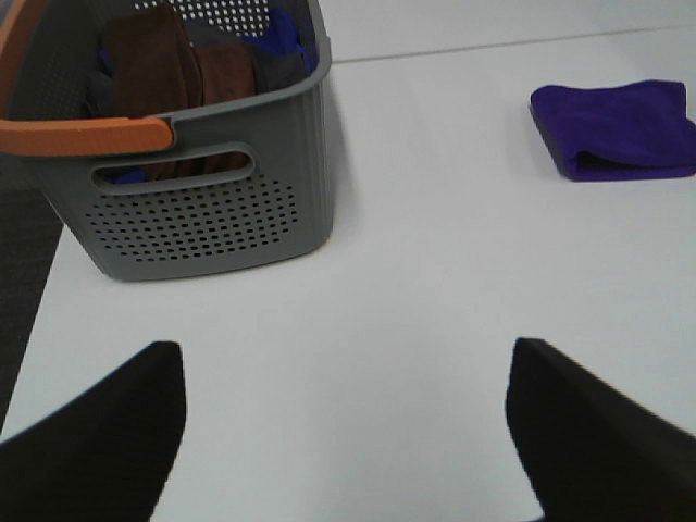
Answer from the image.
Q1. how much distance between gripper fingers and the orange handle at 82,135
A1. 316 millimetres

